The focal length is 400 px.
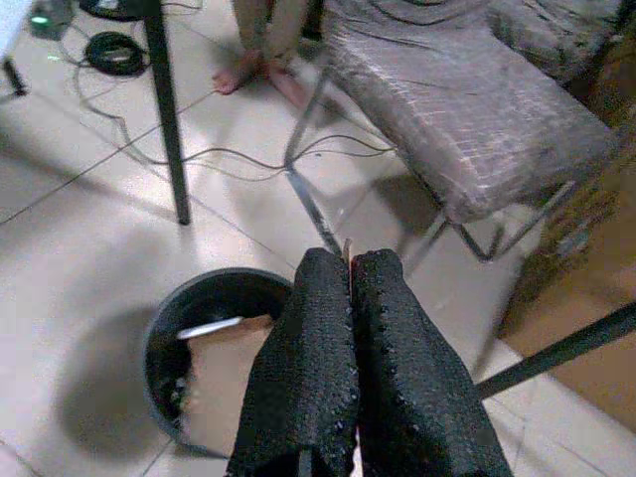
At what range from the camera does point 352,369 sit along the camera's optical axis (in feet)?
0.20

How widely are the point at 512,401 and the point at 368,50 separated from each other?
0.76m

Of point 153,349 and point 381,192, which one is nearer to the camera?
point 153,349

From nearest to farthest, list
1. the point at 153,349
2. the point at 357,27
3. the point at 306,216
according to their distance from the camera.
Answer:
1. the point at 153,349
2. the point at 357,27
3. the point at 306,216

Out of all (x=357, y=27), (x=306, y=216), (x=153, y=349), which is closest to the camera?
(x=153, y=349)

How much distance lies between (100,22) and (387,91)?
1.10 metres

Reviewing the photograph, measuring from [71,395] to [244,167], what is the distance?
0.62 m

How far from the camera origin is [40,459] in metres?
0.64

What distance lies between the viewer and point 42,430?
658 mm

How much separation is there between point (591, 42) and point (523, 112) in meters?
0.43

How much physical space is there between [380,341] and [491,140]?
630mm

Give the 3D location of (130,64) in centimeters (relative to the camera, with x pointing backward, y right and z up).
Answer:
(-116.7, -54.4, 49.5)

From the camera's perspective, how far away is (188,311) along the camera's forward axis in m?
0.62

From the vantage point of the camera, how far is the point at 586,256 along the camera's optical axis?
0.77m

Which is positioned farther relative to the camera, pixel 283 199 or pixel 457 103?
pixel 283 199

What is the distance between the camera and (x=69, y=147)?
0.98 metres

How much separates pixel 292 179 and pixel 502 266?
59.1 cm

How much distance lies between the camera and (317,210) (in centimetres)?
102.4

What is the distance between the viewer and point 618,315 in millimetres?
524

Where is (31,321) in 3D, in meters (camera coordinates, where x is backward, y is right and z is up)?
(-0.748, -0.532, -0.161)

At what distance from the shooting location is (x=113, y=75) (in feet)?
3.79

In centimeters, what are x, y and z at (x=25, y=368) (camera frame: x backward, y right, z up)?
(-70.3, -51.0, -23.2)

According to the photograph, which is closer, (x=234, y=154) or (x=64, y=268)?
(x=64, y=268)
